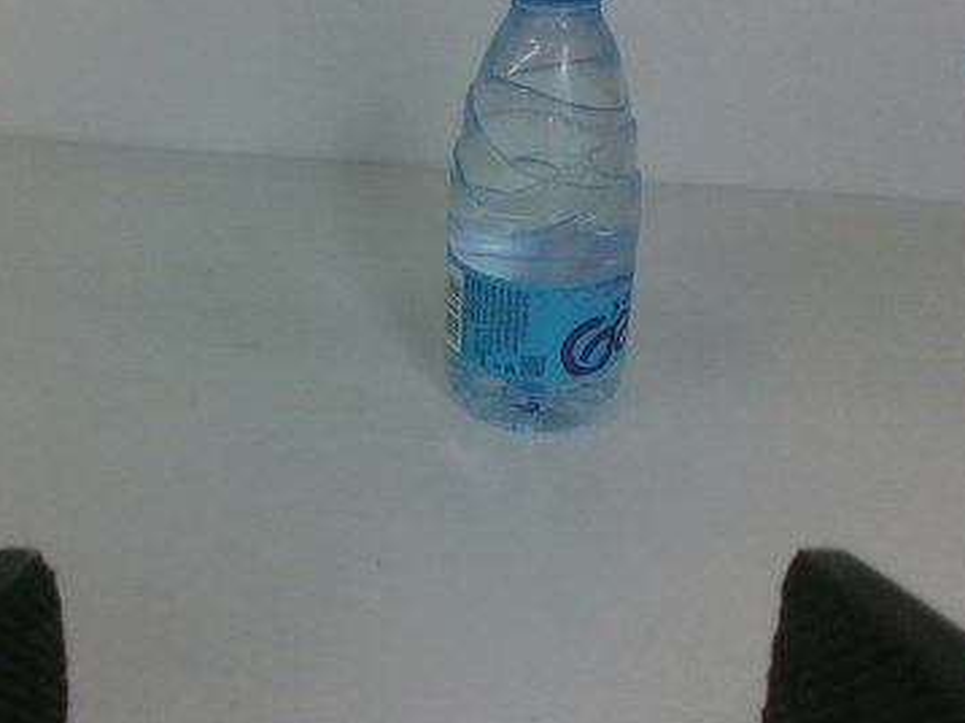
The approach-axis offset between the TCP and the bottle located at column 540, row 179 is 272 mm.
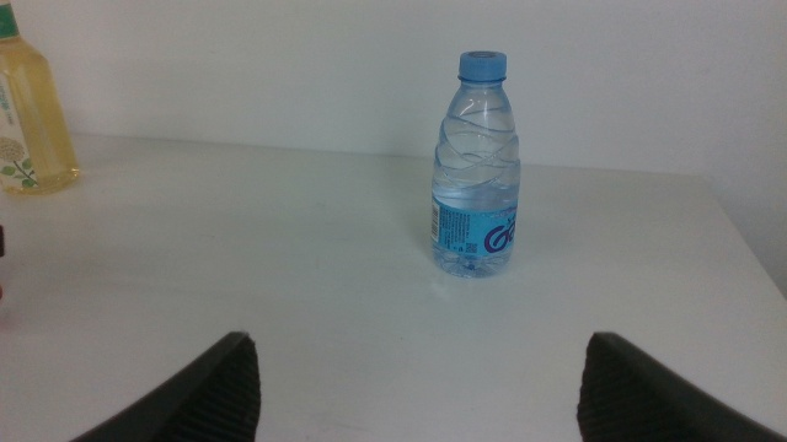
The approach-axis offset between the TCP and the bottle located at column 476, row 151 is 272 mm.
